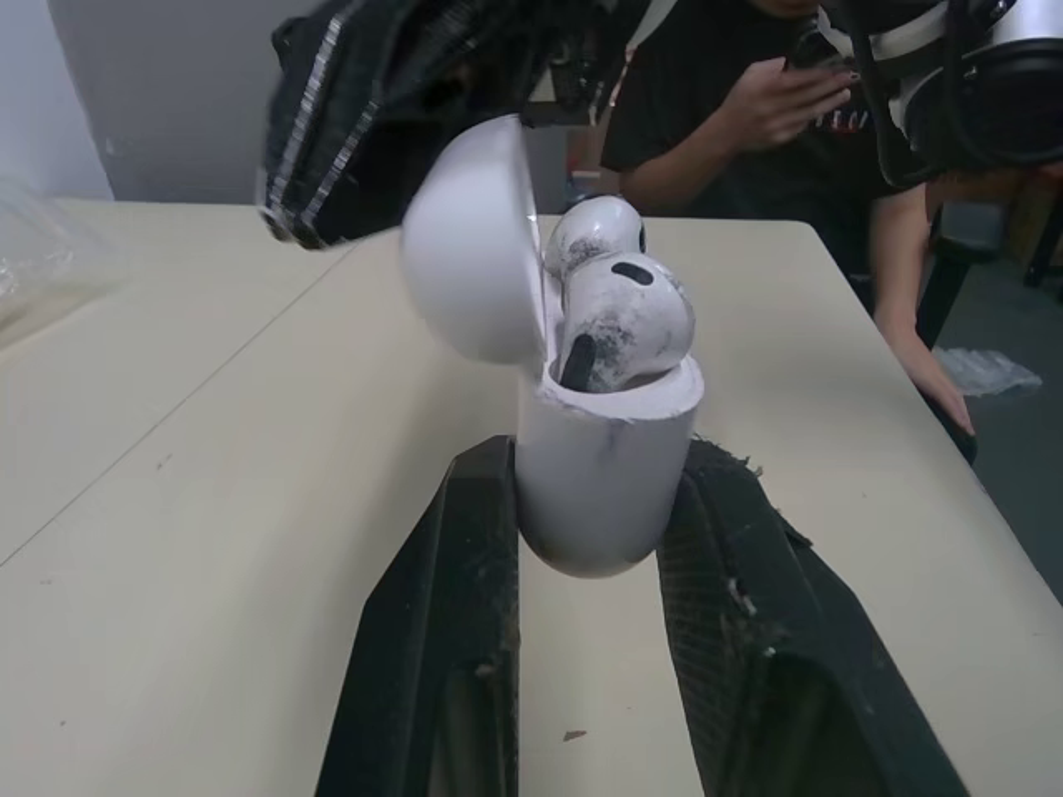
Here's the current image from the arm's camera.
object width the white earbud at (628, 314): 1.4 cm
